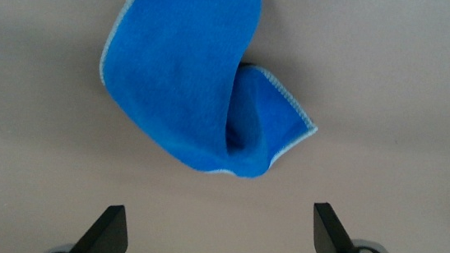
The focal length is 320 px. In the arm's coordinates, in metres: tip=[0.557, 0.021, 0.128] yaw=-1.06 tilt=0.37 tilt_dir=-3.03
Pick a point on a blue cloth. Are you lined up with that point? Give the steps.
Blue cloth: pixel (222, 115)
Where the gripper would land: (239, 136)
Offset right in the picture ≈ -0.008 m
Offset up in the picture ≈ 0.024 m
Picture right, in the arm's axes = (cos(yaw), sin(yaw)) = (cos(-1.06), sin(-1.06)) = (0.489, -0.872)
Picture up, in the arm's axes = (-sin(yaw), cos(yaw)) = (0.872, 0.489)
Move = offset right × picture right + offset up × picture up = -0.008 × (0.489, -0.872) + 0.024 × (0.872, 0.489) = (0.017, 0.019) m
Goal = tip + move = (0.557, 0.021) + (0.017, 0.019) = (0.574, 0.040) m
Length of the move = √(0.017² + 0.019²) = 0.025 m
Lined up (within 0.02 m)? 0.025 ≥ 0.02, so no
